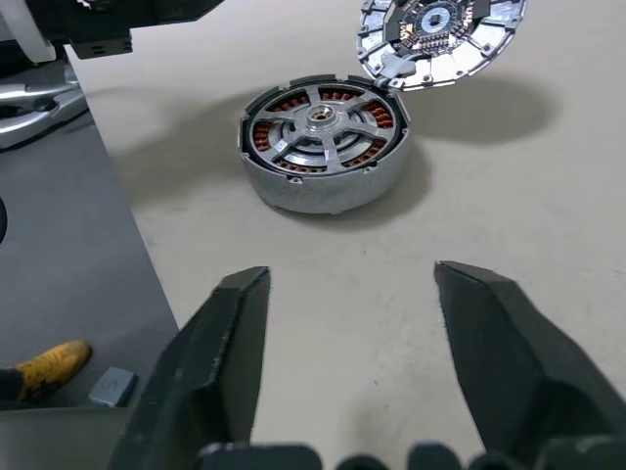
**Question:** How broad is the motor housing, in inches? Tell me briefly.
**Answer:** Width-wise, the motor housing comes in at 3.4 inches.

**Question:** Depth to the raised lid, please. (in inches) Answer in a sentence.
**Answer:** The photo places the raised lid at a depth of 7.8 inches.

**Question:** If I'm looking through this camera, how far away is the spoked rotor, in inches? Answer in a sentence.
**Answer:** From where the picture was taken, the spoked rotor is about 7.7 inches away.

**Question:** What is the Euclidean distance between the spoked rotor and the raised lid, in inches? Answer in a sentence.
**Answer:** Going straight from the spoked rotor to the raised lid covers 3.0 inches.

